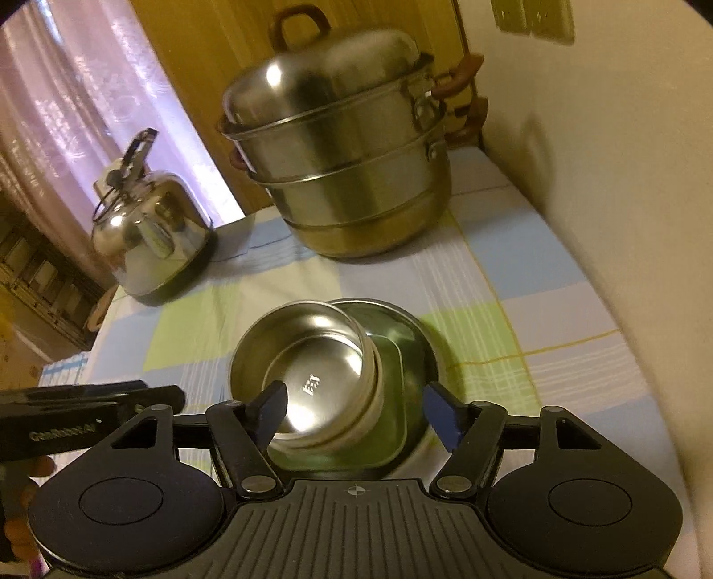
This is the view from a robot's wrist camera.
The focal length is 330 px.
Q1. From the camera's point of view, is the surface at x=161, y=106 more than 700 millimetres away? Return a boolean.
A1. True

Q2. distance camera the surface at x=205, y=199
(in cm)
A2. It's 145.9 centimetres away.

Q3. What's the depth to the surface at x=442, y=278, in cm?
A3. Depth: 38.3 centimetres.

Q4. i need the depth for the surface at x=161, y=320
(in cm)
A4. I'd say 51.2 centimetres.

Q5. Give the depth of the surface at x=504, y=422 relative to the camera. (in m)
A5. 0.082 metres, roughly.

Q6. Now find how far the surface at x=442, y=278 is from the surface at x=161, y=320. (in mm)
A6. About 464 millimetres, straight-line.

